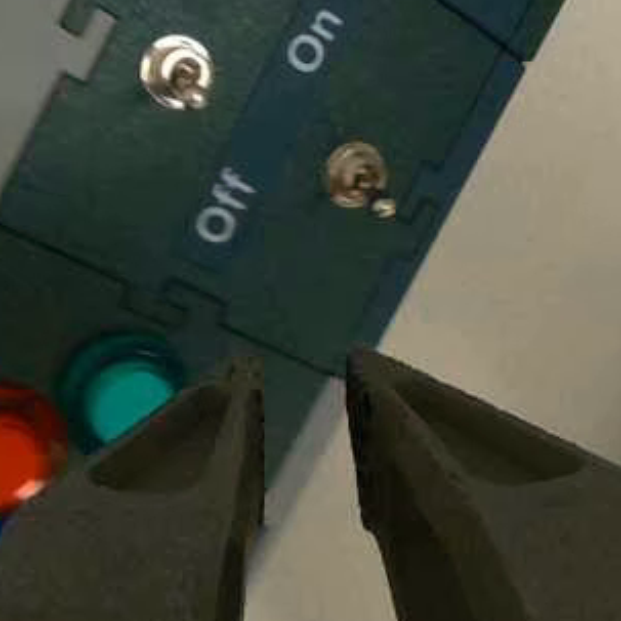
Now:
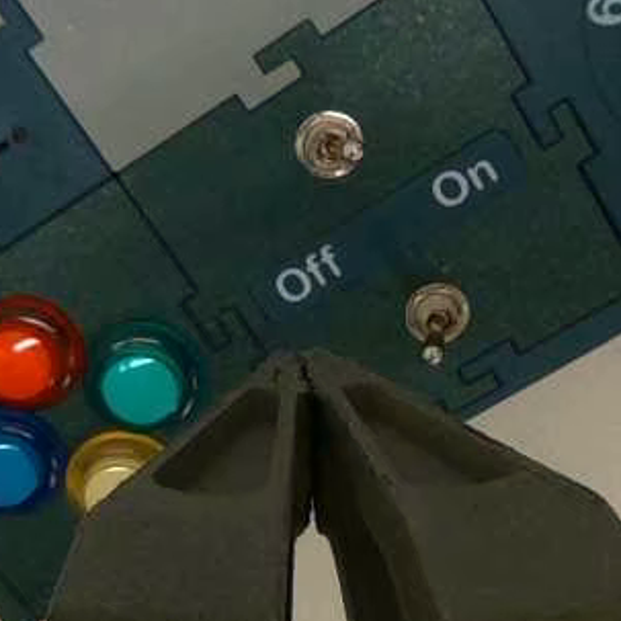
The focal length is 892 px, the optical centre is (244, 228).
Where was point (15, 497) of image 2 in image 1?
out of view
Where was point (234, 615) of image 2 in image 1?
on the gripper
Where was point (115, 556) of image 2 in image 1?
on the gripper
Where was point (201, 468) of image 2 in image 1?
on the gripper
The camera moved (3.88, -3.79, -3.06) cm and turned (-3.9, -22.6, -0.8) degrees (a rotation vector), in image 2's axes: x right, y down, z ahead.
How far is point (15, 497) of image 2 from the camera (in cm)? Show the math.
In image 1: out of view, so can't triangulate
Estimated depth ~ 23.7 cm
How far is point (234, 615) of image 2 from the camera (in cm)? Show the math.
In image 1: it moves with the camera, so can't triangulate
Estimated depth ~ 7.0 cm
